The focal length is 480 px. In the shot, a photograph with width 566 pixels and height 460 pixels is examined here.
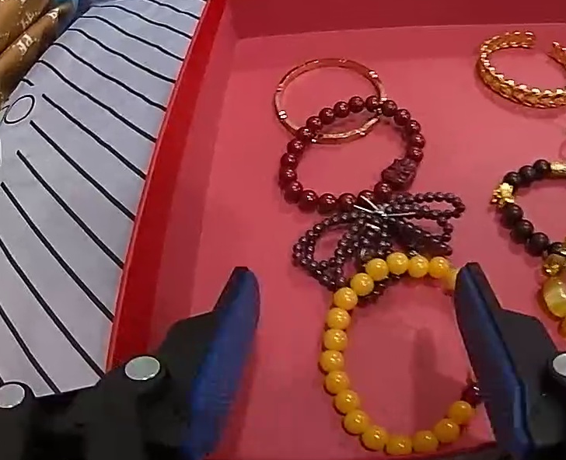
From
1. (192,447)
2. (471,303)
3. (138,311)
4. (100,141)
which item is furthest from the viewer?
(100,141)

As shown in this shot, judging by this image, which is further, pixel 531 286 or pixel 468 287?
pixel 531 286

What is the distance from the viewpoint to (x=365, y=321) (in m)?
0.159

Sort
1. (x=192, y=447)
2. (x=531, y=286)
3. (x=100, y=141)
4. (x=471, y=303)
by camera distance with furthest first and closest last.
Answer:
(x=100, y=141) > (x=531, y=286) > (x=471, y=303) > (x=192, y=447)

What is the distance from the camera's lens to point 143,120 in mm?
240

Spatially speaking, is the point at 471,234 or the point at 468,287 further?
the point at 471,234

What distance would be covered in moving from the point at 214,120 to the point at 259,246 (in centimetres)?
7.0

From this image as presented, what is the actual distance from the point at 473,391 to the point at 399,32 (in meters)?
0.204

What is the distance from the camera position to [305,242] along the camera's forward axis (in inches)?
6.94

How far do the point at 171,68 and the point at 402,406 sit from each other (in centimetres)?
22.0

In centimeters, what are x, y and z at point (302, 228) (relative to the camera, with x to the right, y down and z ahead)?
(0.8, -0.1, 18.6)

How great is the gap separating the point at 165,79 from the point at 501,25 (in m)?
0.204

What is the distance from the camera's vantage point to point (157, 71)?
0.266 meters

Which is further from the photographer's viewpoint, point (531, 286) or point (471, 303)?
point (531, 286)

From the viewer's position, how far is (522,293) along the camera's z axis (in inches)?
6.08

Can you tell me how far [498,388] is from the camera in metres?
0.081

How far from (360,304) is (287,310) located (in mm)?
25

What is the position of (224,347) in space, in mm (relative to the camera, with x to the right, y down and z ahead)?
(-13, 25, 98)

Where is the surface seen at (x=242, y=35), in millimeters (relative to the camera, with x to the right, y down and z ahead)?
(-26, -113, 266)

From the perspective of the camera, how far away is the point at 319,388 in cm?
14.8

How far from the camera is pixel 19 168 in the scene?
0.233 m

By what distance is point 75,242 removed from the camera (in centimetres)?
19.9

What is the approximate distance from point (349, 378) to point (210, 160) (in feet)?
0.370
